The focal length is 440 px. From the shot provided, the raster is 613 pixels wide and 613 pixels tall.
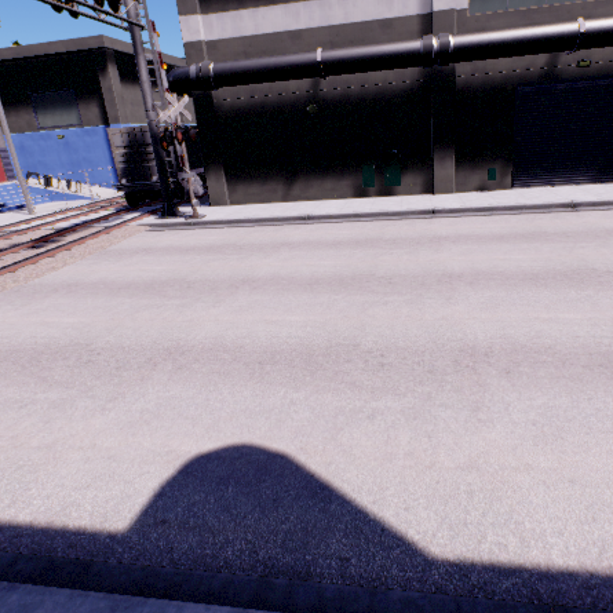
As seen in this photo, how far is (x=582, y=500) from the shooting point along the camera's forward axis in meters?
4.03

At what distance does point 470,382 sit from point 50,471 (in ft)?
17.3

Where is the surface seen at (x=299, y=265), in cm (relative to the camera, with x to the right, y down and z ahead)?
(-16, -116, 1212)

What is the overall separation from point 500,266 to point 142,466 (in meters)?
8.78

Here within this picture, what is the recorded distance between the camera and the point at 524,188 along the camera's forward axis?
63.4ft

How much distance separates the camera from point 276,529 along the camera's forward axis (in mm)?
4180

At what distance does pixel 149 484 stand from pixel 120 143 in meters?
21.2

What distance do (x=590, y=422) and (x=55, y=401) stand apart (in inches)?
281

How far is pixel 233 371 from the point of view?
23.0ft

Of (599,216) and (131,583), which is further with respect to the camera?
(599,216)

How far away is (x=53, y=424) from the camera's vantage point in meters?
6.18

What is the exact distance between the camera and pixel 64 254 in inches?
612

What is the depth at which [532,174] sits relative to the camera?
19045mm

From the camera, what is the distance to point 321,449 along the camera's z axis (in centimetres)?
510

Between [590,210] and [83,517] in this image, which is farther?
[590,210]

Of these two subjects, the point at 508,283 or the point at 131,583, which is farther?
the point at 508,283

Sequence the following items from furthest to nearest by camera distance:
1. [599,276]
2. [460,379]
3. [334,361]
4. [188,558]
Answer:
[599,276] → [334,361] → [460,379] → [188,558]

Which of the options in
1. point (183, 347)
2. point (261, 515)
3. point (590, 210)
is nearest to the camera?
point (261, 515)

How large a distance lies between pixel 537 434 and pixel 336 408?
2.38 m

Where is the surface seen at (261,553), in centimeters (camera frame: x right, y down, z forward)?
(-38, 212, 398)

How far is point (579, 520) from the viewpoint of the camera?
3.86m

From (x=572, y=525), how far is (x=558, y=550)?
1.05 feet

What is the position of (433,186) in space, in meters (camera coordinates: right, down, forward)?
(5.87, -5.55, 19.70)
